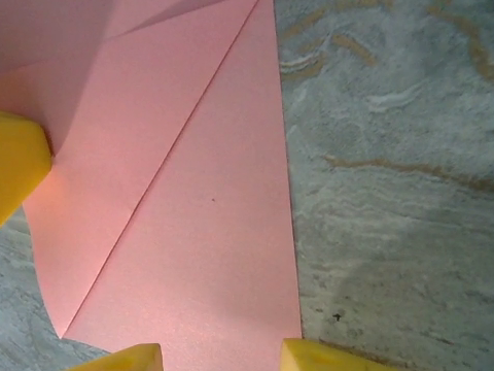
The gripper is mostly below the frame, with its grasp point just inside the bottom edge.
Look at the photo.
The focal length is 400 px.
the paper near column 144, row 68 distance from fingertips:
7 centimeters
